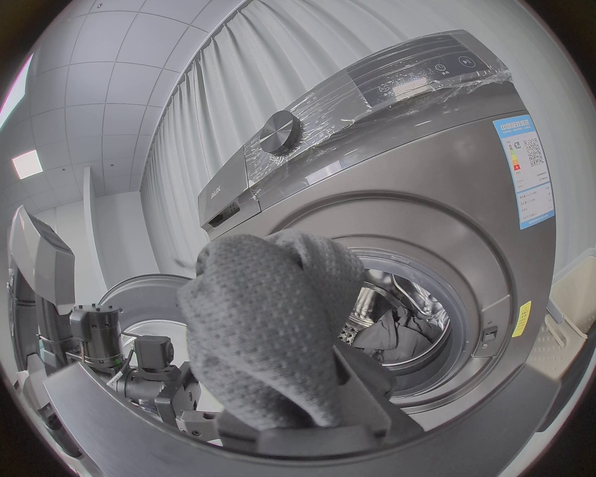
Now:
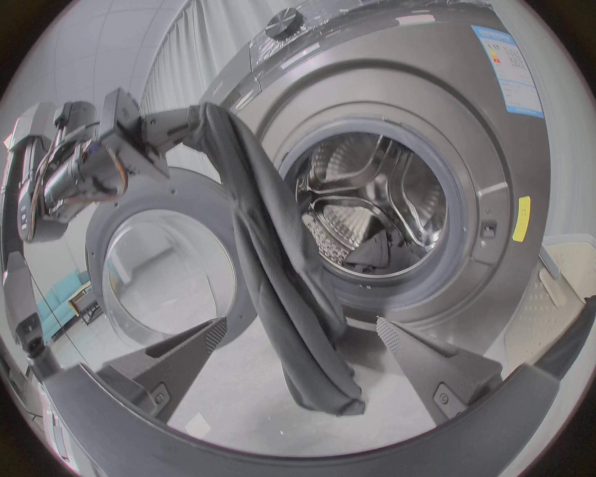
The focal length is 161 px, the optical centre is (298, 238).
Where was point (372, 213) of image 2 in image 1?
[374, 290]
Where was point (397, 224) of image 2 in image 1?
[402, 299]
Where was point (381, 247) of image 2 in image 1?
[388, 330]
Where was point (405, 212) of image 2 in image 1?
[408, 288]
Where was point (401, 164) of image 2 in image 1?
hidden
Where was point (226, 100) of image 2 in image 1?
[225, 210]
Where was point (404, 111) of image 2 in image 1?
[412, 246]
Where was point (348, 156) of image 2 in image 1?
hidden
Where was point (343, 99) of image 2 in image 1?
[348, 231]
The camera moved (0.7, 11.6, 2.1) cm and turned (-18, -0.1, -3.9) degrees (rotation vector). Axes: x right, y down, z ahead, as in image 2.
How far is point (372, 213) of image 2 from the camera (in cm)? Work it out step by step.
In image 1: (374, 290)
Lens distortion: too large to triangulate
Depth by eye ≈ 50.5 cm
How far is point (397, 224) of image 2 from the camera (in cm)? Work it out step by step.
In image 1: (402, 299)
Lens distortion: too large to triangulate
Depth by eye ≈ 45.8 cm
